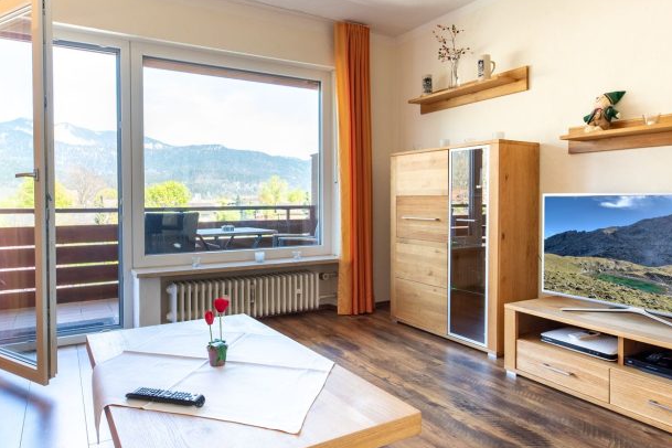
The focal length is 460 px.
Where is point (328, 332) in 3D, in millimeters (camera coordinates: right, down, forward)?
(-79, 809, 3471)

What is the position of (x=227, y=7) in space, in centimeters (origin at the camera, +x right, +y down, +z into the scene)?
(-85, -167, 340)

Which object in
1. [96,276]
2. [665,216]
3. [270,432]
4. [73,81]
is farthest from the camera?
[96,276]

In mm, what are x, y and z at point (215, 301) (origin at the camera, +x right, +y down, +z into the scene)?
(-415, 261, 1528)

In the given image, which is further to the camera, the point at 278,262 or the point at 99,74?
the point at 278,262

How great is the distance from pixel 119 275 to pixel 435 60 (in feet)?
10.2

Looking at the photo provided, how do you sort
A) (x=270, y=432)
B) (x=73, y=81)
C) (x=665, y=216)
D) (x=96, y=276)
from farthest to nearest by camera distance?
(x=96, y=276) > (x=73, y=81) > (x=665, y=216) > (x=270, y=432)

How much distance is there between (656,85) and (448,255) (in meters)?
1.53

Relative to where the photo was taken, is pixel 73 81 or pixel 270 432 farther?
pixel 73 81

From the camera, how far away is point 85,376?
254 centimetres

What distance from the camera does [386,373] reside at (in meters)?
2.72

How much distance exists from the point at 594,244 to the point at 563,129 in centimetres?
88

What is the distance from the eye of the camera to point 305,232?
412cm

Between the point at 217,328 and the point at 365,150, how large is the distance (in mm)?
2455

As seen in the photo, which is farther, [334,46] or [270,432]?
[334,46]

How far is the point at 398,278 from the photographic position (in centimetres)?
379

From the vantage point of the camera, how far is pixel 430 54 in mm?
4022

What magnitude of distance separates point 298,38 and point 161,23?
3.71 feet

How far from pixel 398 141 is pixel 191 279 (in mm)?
2316

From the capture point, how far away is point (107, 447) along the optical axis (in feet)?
6.06

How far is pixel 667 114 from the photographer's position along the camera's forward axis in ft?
8.47

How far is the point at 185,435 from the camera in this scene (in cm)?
113

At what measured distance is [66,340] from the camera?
3034mm
